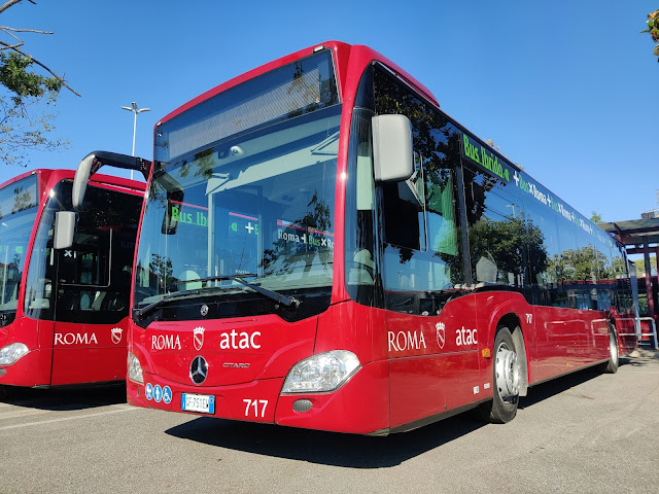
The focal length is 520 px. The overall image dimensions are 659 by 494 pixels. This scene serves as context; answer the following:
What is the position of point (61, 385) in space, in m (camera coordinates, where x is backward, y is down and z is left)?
(-6.82, 1.81, 3.51)

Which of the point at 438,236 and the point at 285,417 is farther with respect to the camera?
the point at 438,236

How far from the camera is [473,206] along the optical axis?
18.0ft

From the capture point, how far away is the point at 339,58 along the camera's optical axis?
4008mm

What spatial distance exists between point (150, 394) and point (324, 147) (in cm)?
259

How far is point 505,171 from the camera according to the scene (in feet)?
22.2

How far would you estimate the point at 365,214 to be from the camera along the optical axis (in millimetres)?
3705

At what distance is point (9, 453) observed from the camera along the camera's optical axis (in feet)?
14.8

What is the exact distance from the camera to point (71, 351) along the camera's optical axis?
22.8 feet

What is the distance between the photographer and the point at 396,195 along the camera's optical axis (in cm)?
404

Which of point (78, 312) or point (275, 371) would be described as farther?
point (78, 312)

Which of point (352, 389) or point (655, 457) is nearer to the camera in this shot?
point (352, 389)

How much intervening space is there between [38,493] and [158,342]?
1.39 m

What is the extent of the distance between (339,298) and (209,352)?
124 centimetres

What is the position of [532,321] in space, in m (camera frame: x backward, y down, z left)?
(-6.45, 0.92, -2.52)

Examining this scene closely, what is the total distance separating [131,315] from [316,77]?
9.15ft

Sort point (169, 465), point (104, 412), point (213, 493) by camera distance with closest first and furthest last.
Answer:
point (213, 493)
point (169, 465)
point (104, 412)

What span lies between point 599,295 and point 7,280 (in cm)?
1002

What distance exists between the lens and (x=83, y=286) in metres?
7.19

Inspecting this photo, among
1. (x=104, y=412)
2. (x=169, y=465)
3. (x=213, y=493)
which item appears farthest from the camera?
(x=104, y=412)

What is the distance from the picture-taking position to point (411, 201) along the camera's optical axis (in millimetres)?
4219

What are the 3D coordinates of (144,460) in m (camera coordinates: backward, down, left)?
(-4.18, 1.71, 1.48)

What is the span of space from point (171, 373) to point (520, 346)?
12.8 ft
